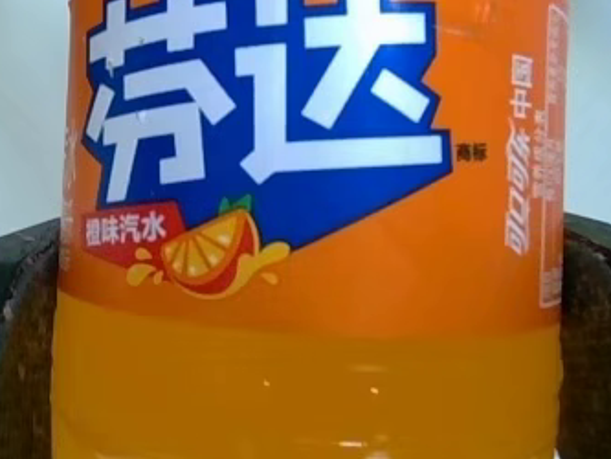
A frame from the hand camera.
Distance (the surface at column 120, row 289, the surface at column 270, row 41) (cm): 3
Euclidean distance the surface at column 301, row 391 to the surface at column 122, row 307 (cm): 2
the surface at column 270, row 41 depth (cm): 7
camera range to the surface at column 241, row 279 (cm): 7
the surface at column 120, row 289 depth (from camera) (cm): 7
